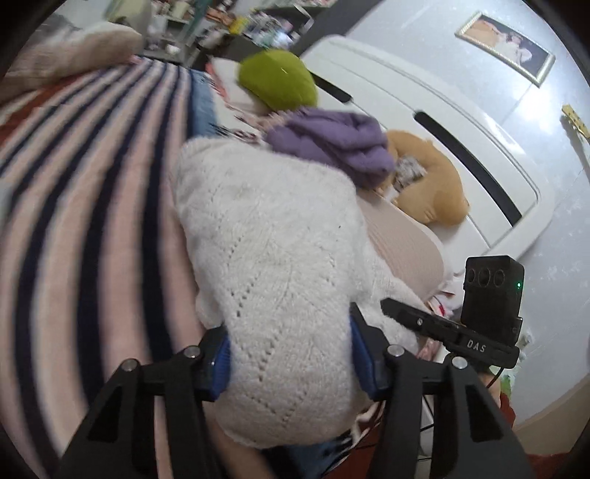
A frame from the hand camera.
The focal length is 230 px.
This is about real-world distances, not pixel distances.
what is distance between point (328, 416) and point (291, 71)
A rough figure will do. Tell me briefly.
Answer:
Close to 34 in.
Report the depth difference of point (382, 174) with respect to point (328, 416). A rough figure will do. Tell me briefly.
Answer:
Roughly 14 in.
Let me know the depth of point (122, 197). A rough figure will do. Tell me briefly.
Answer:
Depth: 8 in.
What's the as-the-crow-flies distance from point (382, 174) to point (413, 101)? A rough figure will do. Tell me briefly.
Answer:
20 in or so.
